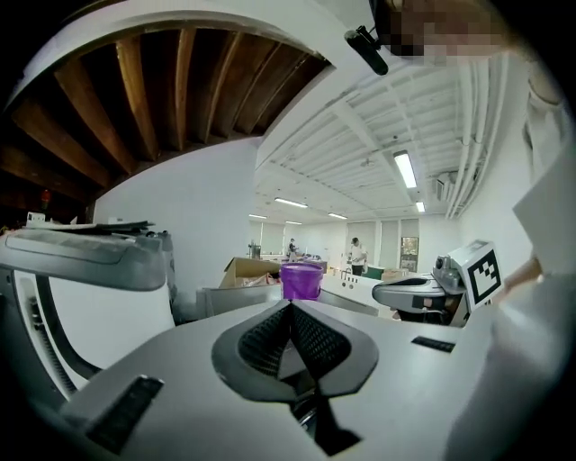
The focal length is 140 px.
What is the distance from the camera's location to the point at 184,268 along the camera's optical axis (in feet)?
4.06

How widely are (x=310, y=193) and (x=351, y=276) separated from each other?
101.24 inches

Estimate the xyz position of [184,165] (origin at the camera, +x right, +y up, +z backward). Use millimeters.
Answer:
(-1093, 699, -1151)

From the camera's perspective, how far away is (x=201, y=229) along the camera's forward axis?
133.6 centimetres

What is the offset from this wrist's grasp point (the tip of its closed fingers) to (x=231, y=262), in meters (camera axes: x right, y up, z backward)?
(-0.486, -0.217, -0.980)

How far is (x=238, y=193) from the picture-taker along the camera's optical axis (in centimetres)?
158.2

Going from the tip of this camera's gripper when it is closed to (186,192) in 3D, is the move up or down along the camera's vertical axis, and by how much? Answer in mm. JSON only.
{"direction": "up", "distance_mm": 461}

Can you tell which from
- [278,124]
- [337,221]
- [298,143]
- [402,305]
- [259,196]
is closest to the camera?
[402,305]

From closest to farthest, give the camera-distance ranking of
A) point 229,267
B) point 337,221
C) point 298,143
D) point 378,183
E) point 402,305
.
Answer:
point 402,305
point 229,267
point 298,143
point 378,183
point 337,221

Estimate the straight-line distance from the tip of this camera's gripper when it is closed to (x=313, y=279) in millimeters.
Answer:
365

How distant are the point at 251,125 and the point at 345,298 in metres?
1.89

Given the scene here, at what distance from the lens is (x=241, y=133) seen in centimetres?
145.6

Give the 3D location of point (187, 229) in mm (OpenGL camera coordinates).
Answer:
(-1059, 18, -1242)

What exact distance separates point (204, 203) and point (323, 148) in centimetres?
194.1

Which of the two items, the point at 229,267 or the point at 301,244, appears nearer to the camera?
the point at 229,267

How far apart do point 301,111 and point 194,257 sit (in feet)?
6.27

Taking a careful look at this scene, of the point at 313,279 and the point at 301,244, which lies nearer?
the point at 313,279

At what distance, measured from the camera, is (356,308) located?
500mm

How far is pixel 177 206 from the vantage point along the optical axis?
116.1cm

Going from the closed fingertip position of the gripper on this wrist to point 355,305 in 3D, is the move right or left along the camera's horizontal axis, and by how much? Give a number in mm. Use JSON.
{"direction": "right", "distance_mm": 294}

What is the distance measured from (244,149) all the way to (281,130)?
0.54m

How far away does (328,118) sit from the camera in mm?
1377

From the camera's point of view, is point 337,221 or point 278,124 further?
point 337,221

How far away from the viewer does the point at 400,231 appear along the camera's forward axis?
4508mm

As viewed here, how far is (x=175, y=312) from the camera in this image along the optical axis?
100.6 cm

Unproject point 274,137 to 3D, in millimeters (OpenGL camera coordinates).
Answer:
(-175, 1193, -1517)

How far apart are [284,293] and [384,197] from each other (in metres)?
4.31
